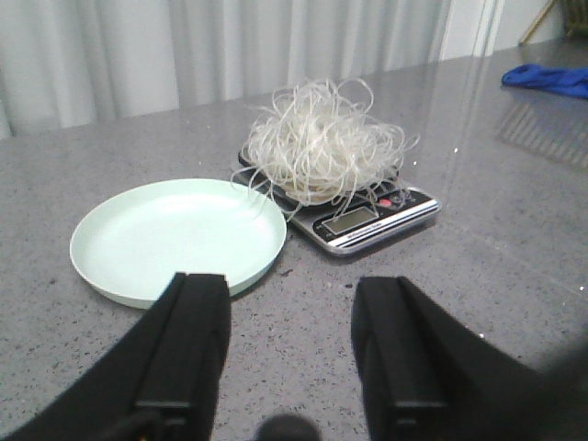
[request] How far is point column 509, row 186 from point column 288, row 318 in inches?
[reply] 13.6 inches.
[request] Estimate the true distance between point column 386, row 285 and point column 316, row 337. Use inches.
[reply] 9.1 inches.
[request] Depth reading at point column 509, row 186 in inches?
[reply] 21.4 inches.
[request] camera to point column 382, row 233 distance pls
Use inches.
[reply] 16.2 inches.
[request] Can you tell how far point column 288, row 318 is from the camera in inches?
[reply] 13.4 inches.
